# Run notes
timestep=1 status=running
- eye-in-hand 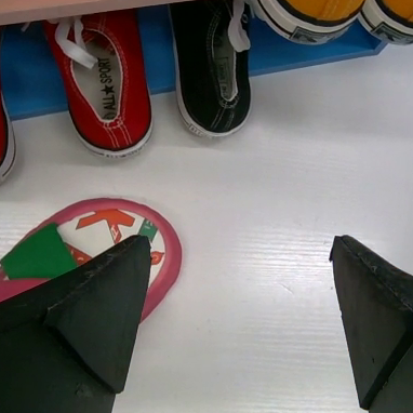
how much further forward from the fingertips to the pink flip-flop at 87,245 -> Approx. 0.093m
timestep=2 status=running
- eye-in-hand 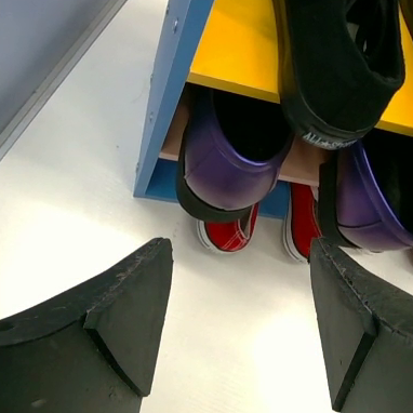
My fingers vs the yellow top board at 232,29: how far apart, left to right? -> 0.010m to the left
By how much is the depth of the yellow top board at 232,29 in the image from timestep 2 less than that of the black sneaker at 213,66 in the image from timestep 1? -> 0.048m
